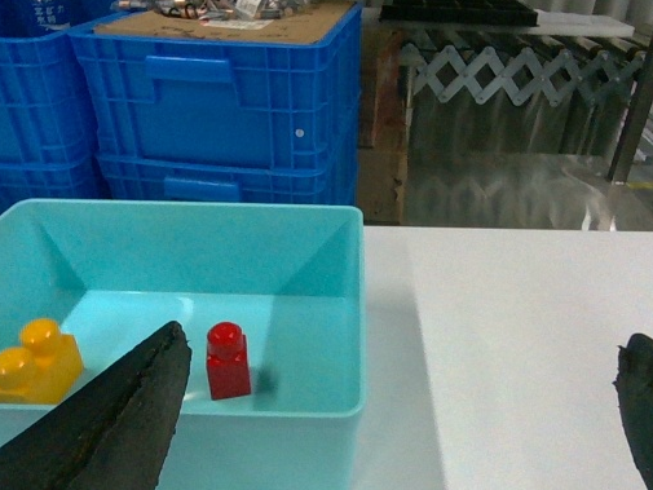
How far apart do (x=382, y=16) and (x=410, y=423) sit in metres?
1.389

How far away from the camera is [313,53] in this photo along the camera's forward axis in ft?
1.933

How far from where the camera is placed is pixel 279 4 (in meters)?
0.804

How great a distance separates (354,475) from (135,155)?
0.517m

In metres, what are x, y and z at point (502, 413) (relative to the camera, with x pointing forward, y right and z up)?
(0.403, 0.137, -0.132)

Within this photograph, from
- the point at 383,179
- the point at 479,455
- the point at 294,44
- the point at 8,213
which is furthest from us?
the point at 383,179

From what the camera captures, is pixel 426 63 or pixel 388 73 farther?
pixel 426 63

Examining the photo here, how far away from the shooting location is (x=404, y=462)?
0.367 meters

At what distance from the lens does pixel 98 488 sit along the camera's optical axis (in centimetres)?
7.3

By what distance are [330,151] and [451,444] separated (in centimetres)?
43.1

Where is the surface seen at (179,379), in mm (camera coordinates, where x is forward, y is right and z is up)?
(98, -27, -25)

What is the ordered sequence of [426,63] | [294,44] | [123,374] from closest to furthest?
1. [123,374]
2. [294,44]
3. [426,63]

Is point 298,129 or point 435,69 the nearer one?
point 298,129

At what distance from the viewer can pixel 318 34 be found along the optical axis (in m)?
0.702

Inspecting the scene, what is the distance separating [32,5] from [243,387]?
2.745ft

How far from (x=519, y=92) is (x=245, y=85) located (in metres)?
1.099

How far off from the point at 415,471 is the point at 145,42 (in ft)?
1.785

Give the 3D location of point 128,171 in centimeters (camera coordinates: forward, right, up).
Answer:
(71.0, -26.7, 9.9)

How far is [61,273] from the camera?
0.517 meters

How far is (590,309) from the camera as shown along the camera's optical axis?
0.515 m

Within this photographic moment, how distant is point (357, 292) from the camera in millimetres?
391

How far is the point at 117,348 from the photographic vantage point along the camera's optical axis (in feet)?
1.502
